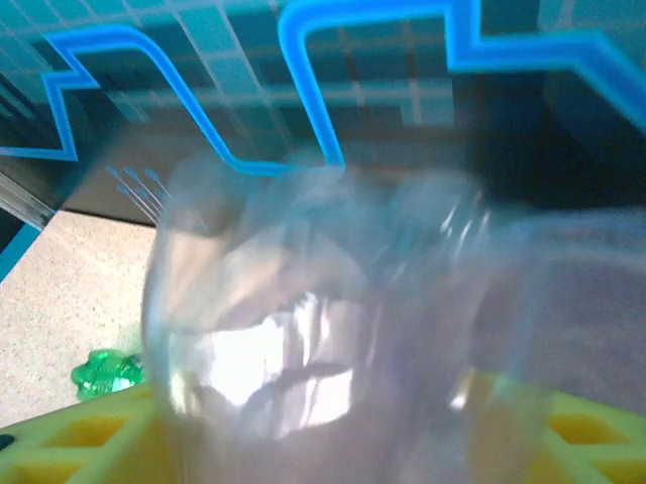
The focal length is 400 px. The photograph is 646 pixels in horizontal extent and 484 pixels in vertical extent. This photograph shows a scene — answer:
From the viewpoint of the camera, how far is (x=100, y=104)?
0.376 metres

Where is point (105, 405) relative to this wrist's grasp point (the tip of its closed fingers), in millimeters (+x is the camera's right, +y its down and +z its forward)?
(-43, -4, -18)

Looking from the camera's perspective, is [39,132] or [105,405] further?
[39,132]

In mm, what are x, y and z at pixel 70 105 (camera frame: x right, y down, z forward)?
(-259, -143, 398)

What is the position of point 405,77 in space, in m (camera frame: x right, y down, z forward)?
(0.048, -0.101, 0.235)

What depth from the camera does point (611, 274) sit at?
0.351 feet

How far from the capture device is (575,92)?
0.206 m

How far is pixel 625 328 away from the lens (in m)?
0.120

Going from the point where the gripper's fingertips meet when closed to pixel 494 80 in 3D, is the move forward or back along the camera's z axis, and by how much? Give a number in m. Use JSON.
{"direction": "forward", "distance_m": 0.123}

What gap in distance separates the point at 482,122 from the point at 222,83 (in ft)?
0.613

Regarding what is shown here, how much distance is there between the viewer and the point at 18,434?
64 millimetres

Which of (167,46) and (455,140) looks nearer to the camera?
(455,140)

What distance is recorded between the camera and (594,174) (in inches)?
9.66

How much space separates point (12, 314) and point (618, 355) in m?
0.743

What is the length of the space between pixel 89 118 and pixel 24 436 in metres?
0.426

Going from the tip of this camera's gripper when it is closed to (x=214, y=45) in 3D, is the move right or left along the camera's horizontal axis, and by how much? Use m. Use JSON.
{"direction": "left", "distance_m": 0.076}

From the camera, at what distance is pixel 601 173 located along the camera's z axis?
0.243 meters

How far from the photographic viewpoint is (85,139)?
0.450 meters

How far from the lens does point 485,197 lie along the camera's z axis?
29.6cm

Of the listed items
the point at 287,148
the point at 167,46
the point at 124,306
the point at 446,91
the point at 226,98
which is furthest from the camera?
the point at 124,306

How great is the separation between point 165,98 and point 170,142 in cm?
6.4

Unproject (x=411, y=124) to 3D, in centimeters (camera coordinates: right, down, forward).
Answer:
(5.8, -8.1, 26.4)

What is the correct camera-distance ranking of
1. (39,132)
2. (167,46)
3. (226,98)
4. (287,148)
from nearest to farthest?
(167,46)
(226,98)
(287,148)
(39,132)

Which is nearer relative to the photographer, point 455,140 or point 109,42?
point 455,140

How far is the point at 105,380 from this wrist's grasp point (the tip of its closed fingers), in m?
0.406

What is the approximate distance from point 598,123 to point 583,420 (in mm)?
204

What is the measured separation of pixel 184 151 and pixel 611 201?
36.4 cm
